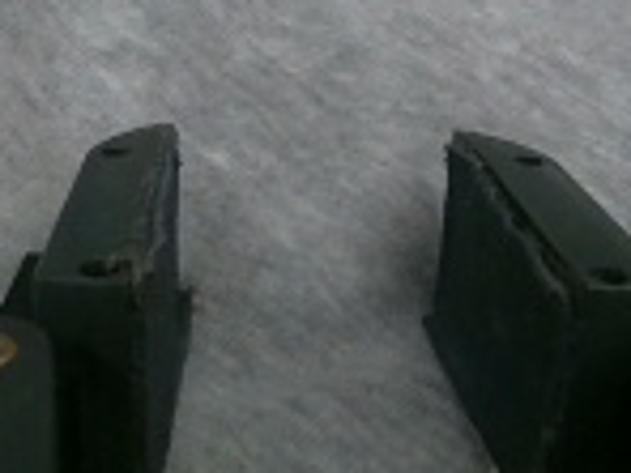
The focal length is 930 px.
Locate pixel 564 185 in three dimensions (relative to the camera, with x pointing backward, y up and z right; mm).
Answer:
(-87, 5, 23)

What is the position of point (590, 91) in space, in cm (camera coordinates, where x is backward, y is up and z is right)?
(-11.6, 1.8, 3.4)

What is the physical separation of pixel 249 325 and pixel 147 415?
2.8 centimetres

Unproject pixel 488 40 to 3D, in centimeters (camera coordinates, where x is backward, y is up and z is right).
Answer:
(-12.1, 2.6, 2.2)

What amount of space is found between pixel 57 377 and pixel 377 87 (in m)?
0.063

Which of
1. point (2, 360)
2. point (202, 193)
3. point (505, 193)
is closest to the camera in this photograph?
point (2, 360)

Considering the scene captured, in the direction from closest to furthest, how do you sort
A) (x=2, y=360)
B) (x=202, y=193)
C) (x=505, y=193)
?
(x=2, y=360), (x=505, y=193), (x=202, y=193)

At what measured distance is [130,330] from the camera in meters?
0.071

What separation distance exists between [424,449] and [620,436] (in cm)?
2.3

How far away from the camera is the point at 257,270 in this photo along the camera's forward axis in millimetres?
103

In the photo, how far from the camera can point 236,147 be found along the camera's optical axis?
0.112m

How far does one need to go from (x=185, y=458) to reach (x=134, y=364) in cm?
2.5

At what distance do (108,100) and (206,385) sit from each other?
0.042 metres

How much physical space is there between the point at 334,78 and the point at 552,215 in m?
0.043

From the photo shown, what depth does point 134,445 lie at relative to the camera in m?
0.072

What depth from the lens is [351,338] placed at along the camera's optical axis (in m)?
0.101

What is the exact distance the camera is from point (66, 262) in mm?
73

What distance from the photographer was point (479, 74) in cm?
11.8

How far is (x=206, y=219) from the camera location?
0.352 ft

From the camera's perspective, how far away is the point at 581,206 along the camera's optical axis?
8.4cm

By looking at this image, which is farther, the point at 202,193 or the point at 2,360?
the point at 202,193

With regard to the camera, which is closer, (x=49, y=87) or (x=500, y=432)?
(x=500, y=432)

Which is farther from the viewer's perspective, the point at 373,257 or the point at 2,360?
the point at 373,257
